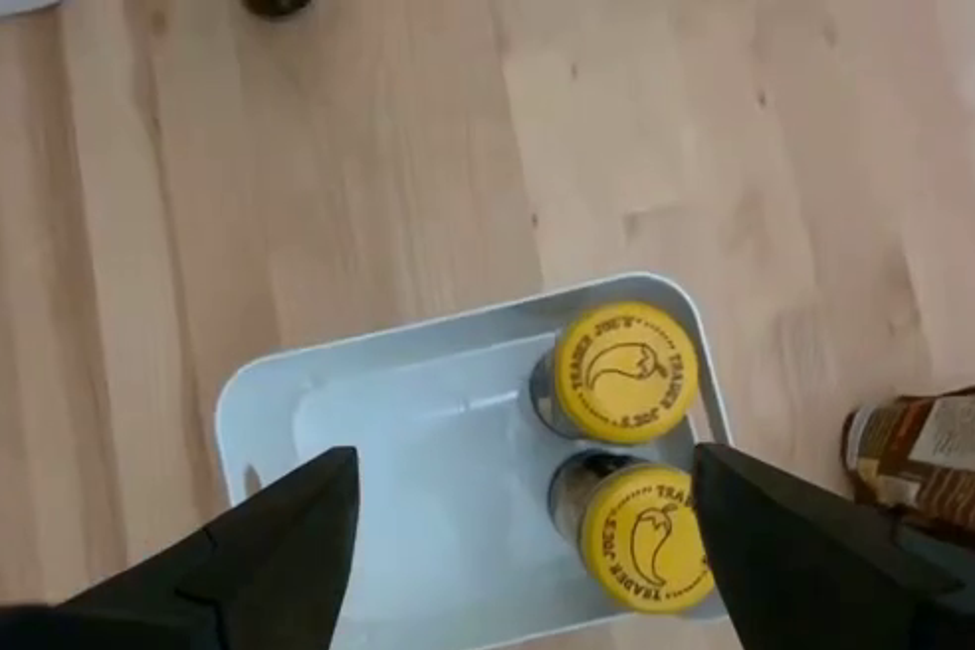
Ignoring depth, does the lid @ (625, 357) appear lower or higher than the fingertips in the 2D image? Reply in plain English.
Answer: In the 2D image, the lid @ (625, 357) appears higher than the fingertips.
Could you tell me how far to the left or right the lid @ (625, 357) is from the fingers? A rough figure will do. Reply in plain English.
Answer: It comes to 43mm right.
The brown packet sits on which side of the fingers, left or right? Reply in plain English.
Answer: I'd say right.
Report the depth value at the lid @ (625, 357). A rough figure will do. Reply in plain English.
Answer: I'd say 217mm.
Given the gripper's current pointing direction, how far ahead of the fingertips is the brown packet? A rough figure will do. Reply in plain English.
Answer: About 127mm, forward only.
